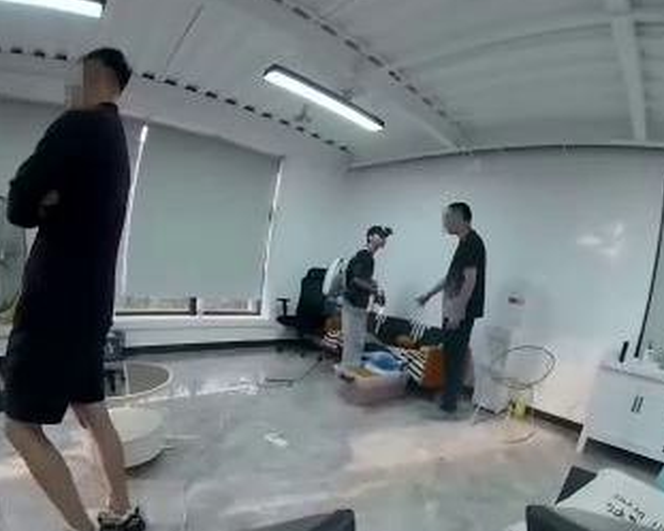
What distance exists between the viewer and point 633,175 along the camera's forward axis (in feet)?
6.686

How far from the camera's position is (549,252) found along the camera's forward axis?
2520 mm

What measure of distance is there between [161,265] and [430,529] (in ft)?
12.405

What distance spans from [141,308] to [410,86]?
140.11 inches

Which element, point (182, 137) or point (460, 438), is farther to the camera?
point (182, 137)

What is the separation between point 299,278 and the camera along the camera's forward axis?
4.666 meters

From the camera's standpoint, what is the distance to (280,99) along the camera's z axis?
3.632 meters

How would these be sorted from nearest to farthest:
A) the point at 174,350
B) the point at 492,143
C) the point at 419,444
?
the point at 419,444, the point at 492,143, the point at 174,350

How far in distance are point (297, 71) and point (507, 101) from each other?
1.868 m

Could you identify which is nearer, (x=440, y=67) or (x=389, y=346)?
(x=440, y=67)

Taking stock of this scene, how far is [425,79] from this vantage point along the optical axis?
2651 mm

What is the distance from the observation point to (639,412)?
1352 mm

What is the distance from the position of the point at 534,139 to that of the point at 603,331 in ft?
6.253

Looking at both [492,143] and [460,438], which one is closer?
[460,438]

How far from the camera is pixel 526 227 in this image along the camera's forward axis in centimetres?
274.9

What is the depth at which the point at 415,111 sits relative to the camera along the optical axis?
2.927 metres

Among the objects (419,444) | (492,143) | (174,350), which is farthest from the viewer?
(174,350)

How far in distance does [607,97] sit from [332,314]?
3.729 m

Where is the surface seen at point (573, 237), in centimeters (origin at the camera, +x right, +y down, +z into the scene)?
(206.6, -36.8, 236.8)

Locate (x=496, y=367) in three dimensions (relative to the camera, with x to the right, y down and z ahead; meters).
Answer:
(1.407, 0.859, 2.435)

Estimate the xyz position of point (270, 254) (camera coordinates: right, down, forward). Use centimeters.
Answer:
(-80.2, -14.6, 443.9)

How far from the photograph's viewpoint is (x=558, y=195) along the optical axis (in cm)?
254.9

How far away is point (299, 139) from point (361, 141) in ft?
2.641
